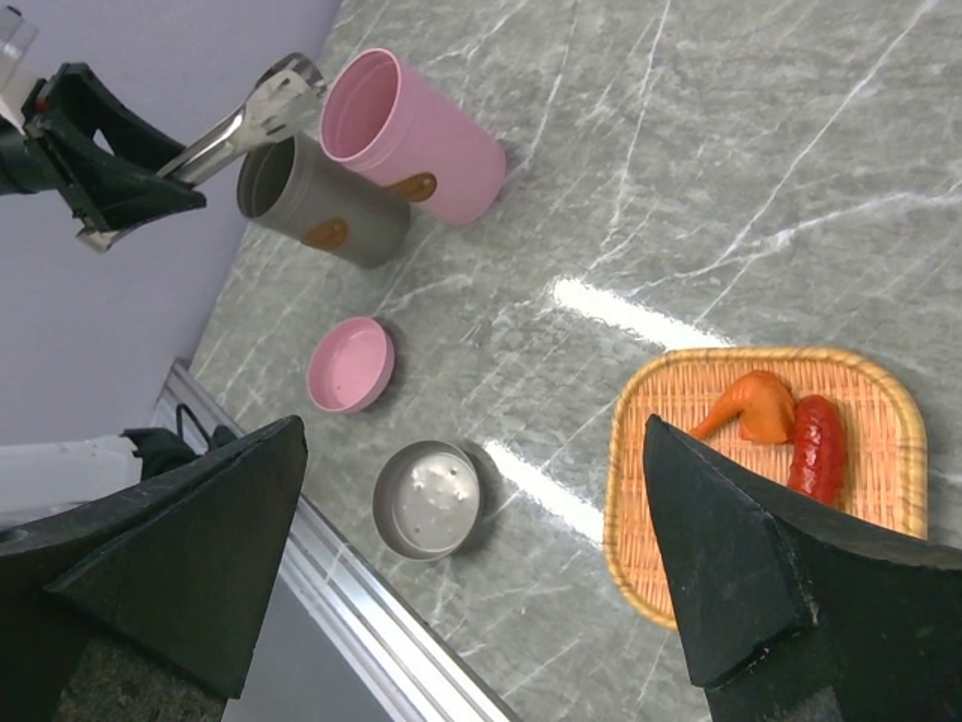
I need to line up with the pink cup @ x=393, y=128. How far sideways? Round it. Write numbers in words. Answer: left eight centimetres
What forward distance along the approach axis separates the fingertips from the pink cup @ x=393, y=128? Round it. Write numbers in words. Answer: thirty-eight centimetres
